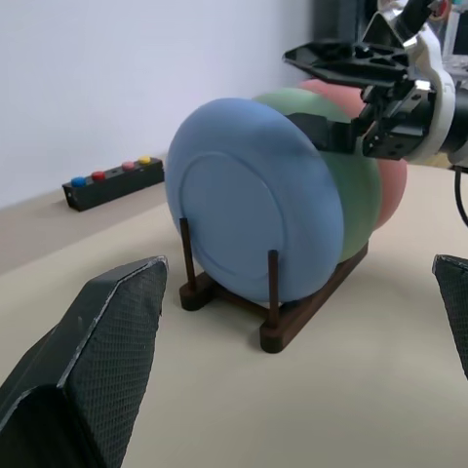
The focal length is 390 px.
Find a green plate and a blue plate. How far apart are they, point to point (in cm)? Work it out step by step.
Green plate: at (355, 173), depth ~ 31.0 cm
Blue plate: at (249, 180), depth ~ 28.4 cm
Offset in the image plane ~ 8.5 cm
Depth offset = 31.0 - 28.4 = 2.6 cm
Total distance = sqrt(offset in the image plane**2 + depth offset**2) = sqrt(8.5**2 + 2.6**2) = 8.9 cm
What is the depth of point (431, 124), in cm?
25.8
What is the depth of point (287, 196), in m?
0.27
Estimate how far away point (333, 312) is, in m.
0.37
